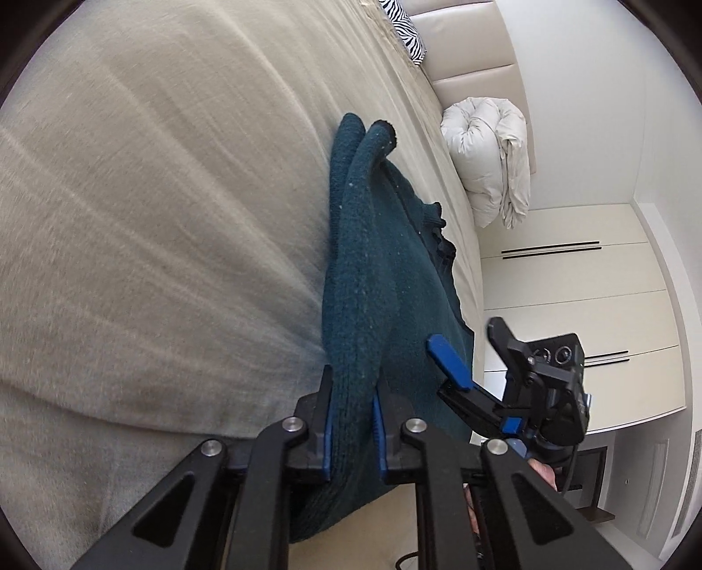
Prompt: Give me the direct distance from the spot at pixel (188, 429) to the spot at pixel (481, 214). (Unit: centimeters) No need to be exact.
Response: Around 153 centimeters, point to point.

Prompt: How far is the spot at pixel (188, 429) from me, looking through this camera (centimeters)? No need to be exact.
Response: I'd estimate 6 centimeters.

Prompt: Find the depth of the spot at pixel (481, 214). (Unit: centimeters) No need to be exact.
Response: The spot at pixel (481, 214) sits about 129 centimeters away.

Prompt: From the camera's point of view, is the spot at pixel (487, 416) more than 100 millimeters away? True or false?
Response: True

